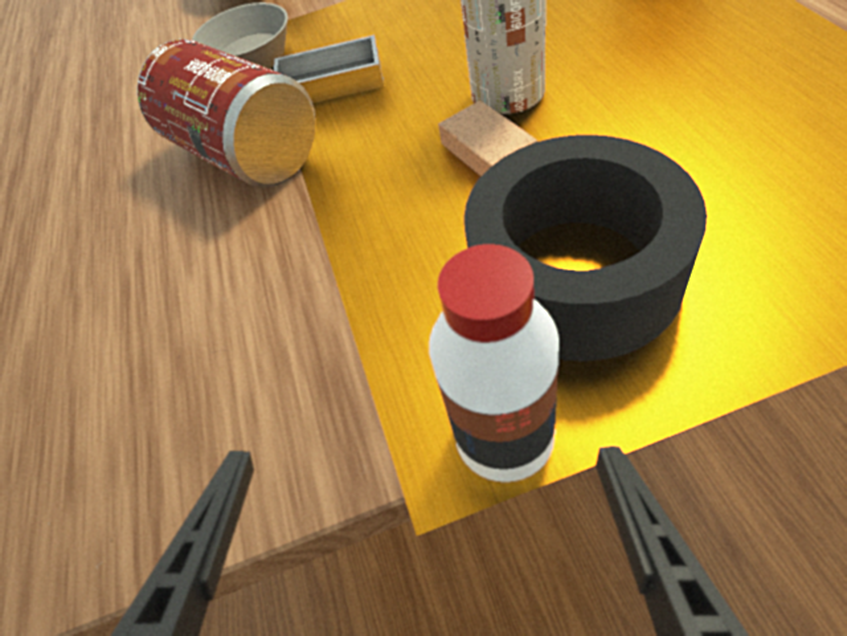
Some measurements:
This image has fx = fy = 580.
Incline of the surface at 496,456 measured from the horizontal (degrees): 90 deg
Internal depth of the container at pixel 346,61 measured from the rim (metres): 0.017 metres
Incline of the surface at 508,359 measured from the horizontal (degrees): 66 deg
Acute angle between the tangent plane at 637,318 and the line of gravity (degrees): 0 deg
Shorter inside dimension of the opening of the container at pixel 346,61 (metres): 0.038 metres
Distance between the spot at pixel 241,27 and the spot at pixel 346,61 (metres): 0.125 metres
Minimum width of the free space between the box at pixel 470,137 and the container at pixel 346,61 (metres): 0.092 metres
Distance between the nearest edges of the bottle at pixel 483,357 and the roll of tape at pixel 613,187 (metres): 0.024 metres
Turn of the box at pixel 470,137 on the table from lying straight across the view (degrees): 57 deg
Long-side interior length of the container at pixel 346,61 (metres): 0.078 metres
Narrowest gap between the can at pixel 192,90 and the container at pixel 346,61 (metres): 0.017 metres
